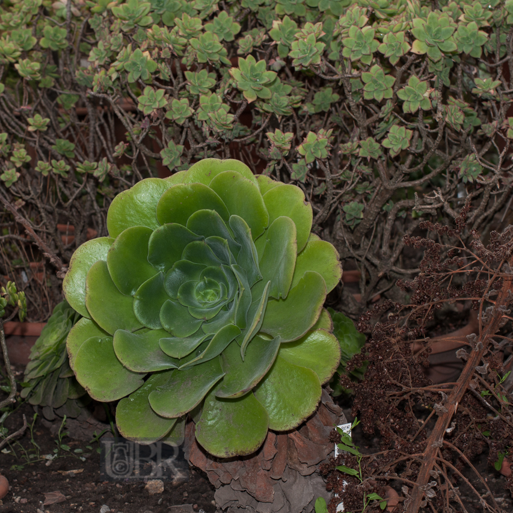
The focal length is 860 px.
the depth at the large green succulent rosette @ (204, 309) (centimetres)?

84.5 centimetres

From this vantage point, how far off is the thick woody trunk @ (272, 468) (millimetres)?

864 millimetres

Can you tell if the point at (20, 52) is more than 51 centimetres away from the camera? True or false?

true

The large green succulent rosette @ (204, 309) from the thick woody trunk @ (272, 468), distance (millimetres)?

176 millimetres

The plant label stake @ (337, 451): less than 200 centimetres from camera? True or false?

true

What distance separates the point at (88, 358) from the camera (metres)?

0.840 metres

